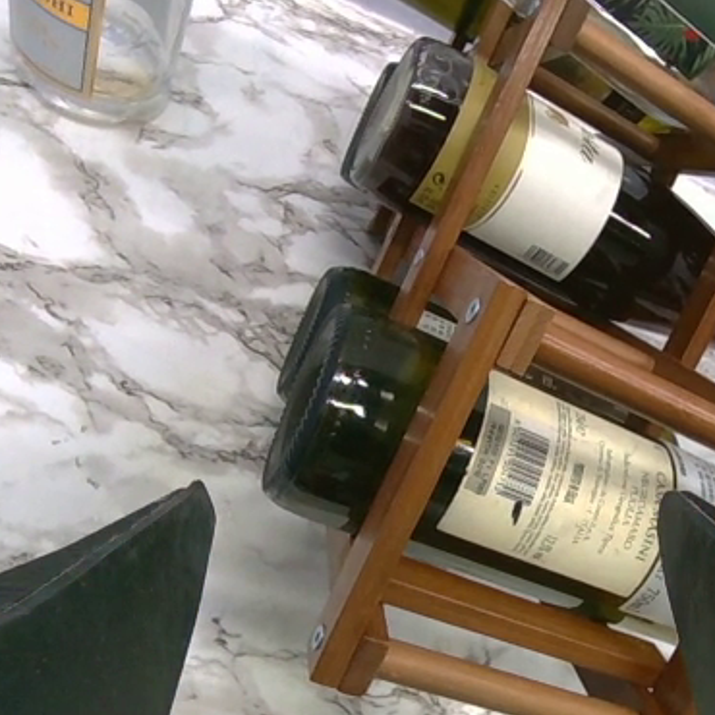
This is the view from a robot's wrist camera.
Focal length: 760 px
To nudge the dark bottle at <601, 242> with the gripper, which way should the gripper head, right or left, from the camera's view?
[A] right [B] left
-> [A]
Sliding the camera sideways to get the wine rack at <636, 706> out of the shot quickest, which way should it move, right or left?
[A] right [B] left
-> [B]
